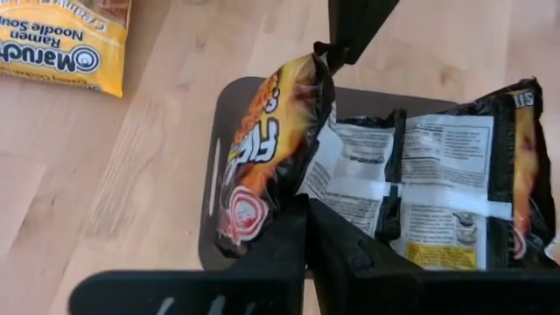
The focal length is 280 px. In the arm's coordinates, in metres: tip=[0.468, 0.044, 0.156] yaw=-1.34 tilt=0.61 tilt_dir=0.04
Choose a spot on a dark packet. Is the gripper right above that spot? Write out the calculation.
Dark packet: pixel (266, 157)
Spot straight below the gripper: (272, 222)
Gap right in the image ~ -0.017 m
Gap up in the image ~ 0.020 m
Image right, in the arm's axes = (cos(yaw), sin(yaw)) = (cos(-1.34), sin(-1.34)) = (0.229, -0.973)
Image up, in the arm's axes = (-sin(yaw), cos(yaw)) = (0.973, 0.229)
Move = gap right * image right + gap up * image up = -0.017 * (0.229, -0.973) + 0.020 * (0.973, 0.229) = (0.016, 0.021) m
Goal = tip + move = (0.468, 0.044) + (0.016, 0.021) = (0.484, 0.065) m
Distance to move = sqrt(0.016**2 + 0.021**2) = 0.026 m
Lined up (within 0.02 m)? 0.026 >= 0.02, so no
